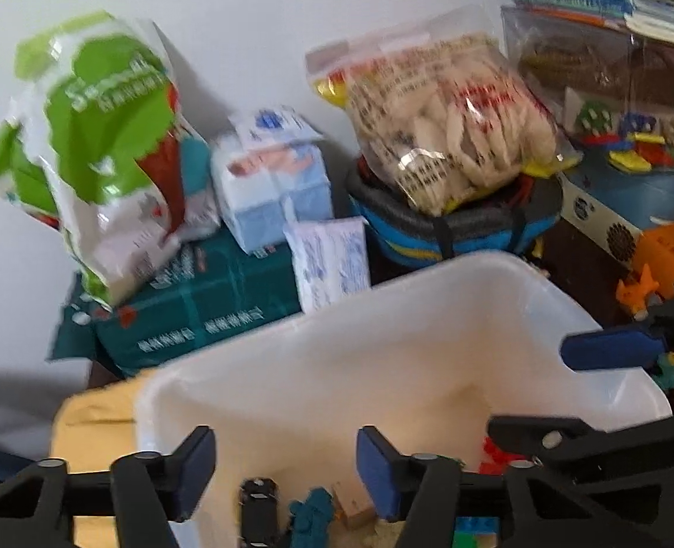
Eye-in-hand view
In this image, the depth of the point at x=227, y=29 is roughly 44.6 centimeters.
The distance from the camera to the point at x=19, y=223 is 47.1 centimeters.
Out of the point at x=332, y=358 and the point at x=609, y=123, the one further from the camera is the point at x=609, y=123.
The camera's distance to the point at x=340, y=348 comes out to 27.9 centimeters.
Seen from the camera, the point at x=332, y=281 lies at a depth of 40.8 centimeters.
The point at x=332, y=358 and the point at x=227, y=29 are 40.0 centimeters apart.
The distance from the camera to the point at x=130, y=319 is 39.3 centimeters.
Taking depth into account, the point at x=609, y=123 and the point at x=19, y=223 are 75.6 centimeters apart.
